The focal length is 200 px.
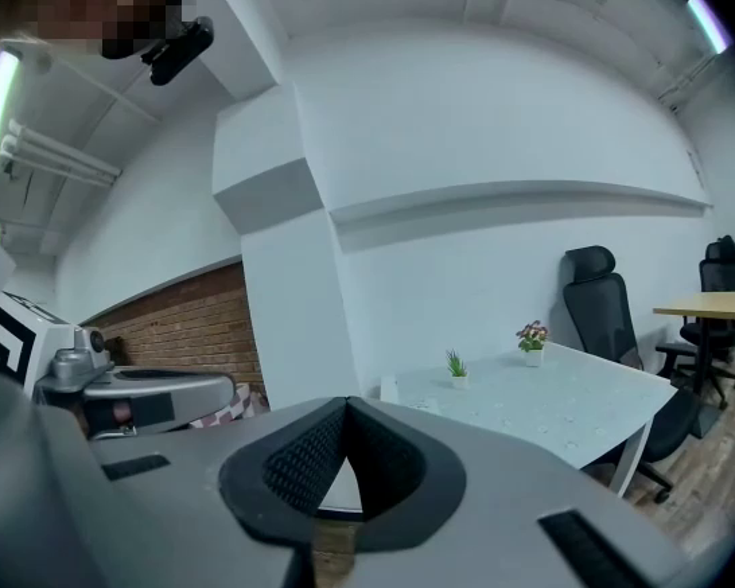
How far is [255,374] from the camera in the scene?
0.96 metres

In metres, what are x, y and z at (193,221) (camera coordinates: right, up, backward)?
(-0.945, 0.408, -0.848)

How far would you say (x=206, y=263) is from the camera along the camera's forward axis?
842 mm

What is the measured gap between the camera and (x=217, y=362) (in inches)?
38.58

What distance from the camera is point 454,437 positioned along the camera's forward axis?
6.3cm

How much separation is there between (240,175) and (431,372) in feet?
3.56

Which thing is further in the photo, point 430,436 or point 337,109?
point 337,109

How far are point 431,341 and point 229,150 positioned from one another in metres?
1.19

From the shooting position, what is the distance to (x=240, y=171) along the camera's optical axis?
23.95 inches

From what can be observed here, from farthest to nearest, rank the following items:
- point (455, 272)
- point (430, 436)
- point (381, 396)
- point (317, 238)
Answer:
point (455, 272) > point (317, 238) > point (381, 396) > point (430, 436)

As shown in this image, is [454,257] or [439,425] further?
[454,257]

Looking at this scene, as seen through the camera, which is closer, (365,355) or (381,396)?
(381,396)

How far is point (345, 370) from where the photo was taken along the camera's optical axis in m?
0.73

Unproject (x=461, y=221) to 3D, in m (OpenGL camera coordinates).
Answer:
(0.434, 0.333, -0.875)

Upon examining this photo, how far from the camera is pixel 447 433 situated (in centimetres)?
6.7

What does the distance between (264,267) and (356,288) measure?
15.97 inches

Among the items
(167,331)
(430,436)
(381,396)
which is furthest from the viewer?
(167,331)

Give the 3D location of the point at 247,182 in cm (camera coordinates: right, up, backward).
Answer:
(-43.3, 41.5, -61.4)

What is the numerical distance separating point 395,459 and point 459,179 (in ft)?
3.01

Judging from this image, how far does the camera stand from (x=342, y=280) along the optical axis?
30.95 inches

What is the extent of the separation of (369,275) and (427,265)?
10.25 inches

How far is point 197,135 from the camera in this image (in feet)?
2.70

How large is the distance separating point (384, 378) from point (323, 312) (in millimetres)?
380
